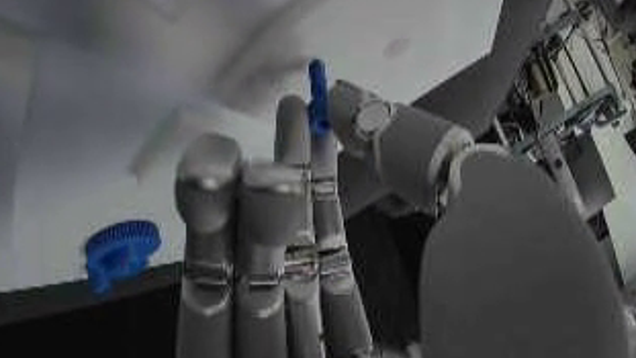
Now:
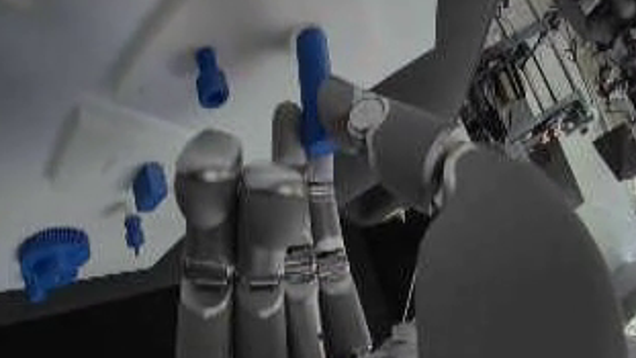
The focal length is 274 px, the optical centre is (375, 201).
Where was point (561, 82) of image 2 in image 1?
[593, 74]
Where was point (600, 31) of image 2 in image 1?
[632, 22]
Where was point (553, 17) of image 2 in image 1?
[584, 6]
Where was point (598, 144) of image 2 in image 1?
[629, 138]
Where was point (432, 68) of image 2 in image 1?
[485, 72]
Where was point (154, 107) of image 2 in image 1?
[248, 112]
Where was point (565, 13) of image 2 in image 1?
[596, 2]
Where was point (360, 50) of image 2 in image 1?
[432, 60]
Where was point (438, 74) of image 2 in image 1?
[489, 77]
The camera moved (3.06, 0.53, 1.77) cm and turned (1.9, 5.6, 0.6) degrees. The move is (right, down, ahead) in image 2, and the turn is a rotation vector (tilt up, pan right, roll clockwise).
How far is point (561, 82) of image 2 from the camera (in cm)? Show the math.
Same point in image 1: (593, 74)
Lens distortion: too large to triangulate
Estimated depth ≈ 252.3 cm
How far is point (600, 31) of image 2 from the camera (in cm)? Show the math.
Same point in image 1: (632, 22)
Lens distortion: too large to triangulate
Estimated depth ≈ 158.8 cm
